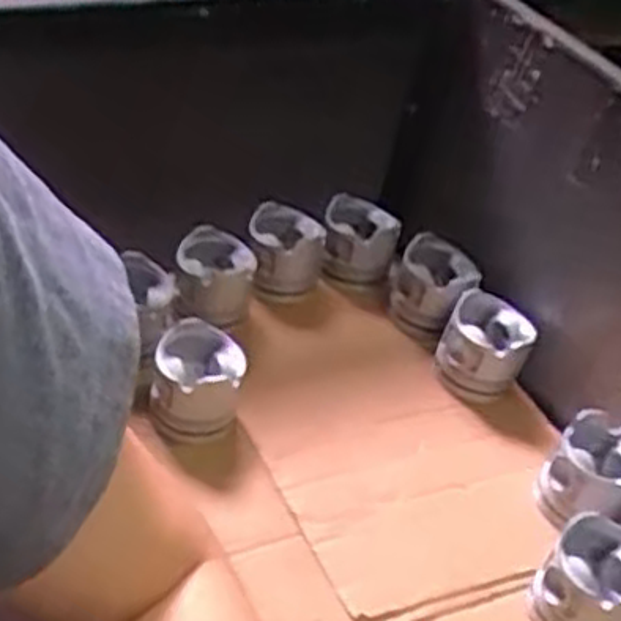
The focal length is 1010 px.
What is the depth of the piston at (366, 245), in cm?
128.5
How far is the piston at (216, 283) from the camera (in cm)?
118.3
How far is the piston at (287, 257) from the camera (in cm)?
125.5
